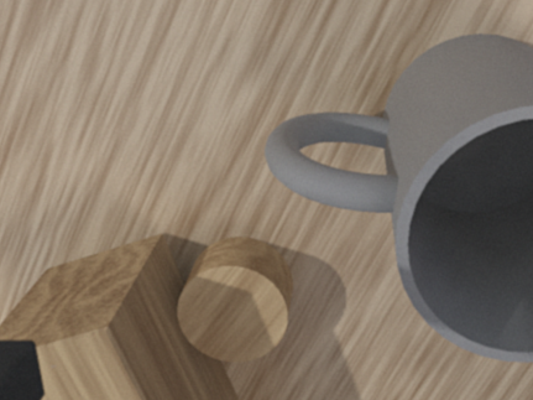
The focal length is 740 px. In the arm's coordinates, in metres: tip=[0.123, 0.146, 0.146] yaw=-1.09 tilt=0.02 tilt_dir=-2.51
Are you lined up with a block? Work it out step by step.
Block: pixel (127, 385)
Spot straight below the gripper: (320, 197)
Error right in the picture ≈ -0.062 m
Error up in the picture ≈ -0.068 m
Picture right, in the arm's axes = (cos(yaw), sin(yaw)) = (cos(-1.09), sin(-1.09)) = (0.462, -0.887)
Picture up, in the arm's axes = (-sin(yaw), cos(yaw)) = (0.887, 0.462)
Move = error right × picture right + error up × picture up = -0.062 × (0.462, -0.887) + (-0.068) × (0.887, 0.462) = (-0.089, 0.024) m
Target = tip + move = (0.123, 0.146) + (-0.089, 0.024) = (0.034, 0.170) m
Distance to move = √((-0.089)² + 0.024²) = 0.092 m
Lined up (within 0.02 m)? 0.092 ≥ 0.02, so no
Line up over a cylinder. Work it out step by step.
Cylinder: pixel (236, 300)
Spot straight below the gripper: (320, 197)
Error right in the picture ≈ -0.034 m
Error up in the picture ≈ -0.063 m
Picture right, in the arm's axes = (cos(yaw), sin(yaw)) = (cos(-1.09), sin(-1.09)) = (0.462, -0.887)
Picture up, in the arm's axes = (-sin(yaw), cos(yaw)) = (0.887, 0.462)
Move = error right × picture right + error up × picture up = -0.034 × (0.462, -0.887) + (-0.063) × (0.887, 0.462) = (-0.072, 0.001) m
Target = tip + move = (0.123, 0.146) + (-0.072, 0.001) = (0.051, 0.147) m
Distance to move = √((-0.072)² + 0.001²) = 0.072 m
Lined up before the move (within 0.02 m)? 0.072 ≥ 0.02, so no
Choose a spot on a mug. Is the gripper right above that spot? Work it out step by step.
Mug: pixel (503, 201)
Spot straight below the gripper: (320, 197)
Error right in the picture ≈ 0.063 m
Error up in the picture ≈ -0.034 m
Picture right, in the arm's axes = (cos(yaw), sin(yaw)) = (cos(-1.09), sin(-1.09)) = (0.462, -0.887)
Picture up, in the arm's axes = (-sin(yaw), cos(yaw)) = (0.887, 0.462)
Move = error right × picture right + error up × picture up = 0.063 × (0.462, -0.887) + (-0.034) × (0.887, 0.462) = (-0.001, -0.072) m
Target = tip + move = (0.123, 0.146) + (-0.001, -0.072) = (0.122, 0.074) m
Distance to move = √((-0.001)² + (-0.072)²) = 0.072 m
Lined up (within 0.02 m)? 0.072 ≥ 0.02, so no
